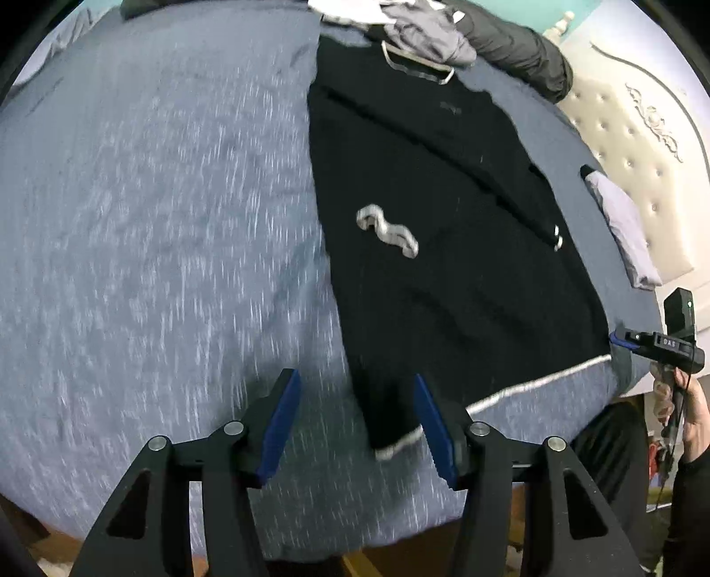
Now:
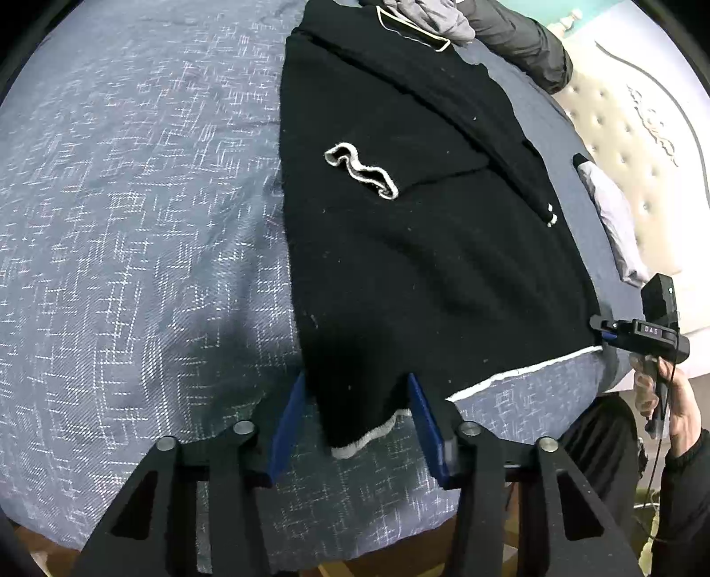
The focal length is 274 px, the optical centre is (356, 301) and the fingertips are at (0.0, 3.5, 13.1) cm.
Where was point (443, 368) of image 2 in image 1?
[458, 389]
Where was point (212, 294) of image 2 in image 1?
[285, 345]
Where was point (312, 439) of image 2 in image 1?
[361, 447]
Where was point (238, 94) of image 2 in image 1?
[273, 159]
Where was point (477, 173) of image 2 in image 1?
[486, 211]
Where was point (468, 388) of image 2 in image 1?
[479, 401]
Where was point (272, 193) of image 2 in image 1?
[320, 259]
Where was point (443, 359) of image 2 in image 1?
[459, 383]
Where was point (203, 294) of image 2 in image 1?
[278, 344]
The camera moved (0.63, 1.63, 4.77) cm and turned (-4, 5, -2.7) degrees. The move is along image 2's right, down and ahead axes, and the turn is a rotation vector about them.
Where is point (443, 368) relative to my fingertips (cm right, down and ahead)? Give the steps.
Match in image 1: (458, 389)
Lens distortion: too large to triangulate
Depth by eye: about 15.3 cm
Right of the camera: about 5.2 cm
Down from the camera: about 4.0 cm
Offset = (right, down, depth) - fingertips = (5.2, 4.0, 15.3) - (0.0, 3.5, 13.1) = (5.2, 0.5, 2.2) cm
Would closing now pinch that exact spot? no
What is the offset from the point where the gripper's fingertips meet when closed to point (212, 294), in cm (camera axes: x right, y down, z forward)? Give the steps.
Match in image 1: (285, 345)
Lens distortion: too large to triangulate
Depth by eye: about 11.8 cm
Right of the camera: about -6.9 cm
Down from the camera: about -0.3 cm
Offset = (right, down, depth) - fingertips = (-6.9, -0.3, 11.8) - (0.0, 3.5, 13.1) = (-6.9, -3.8, -1.3) cm
Would closing now pinch that exact spot? no
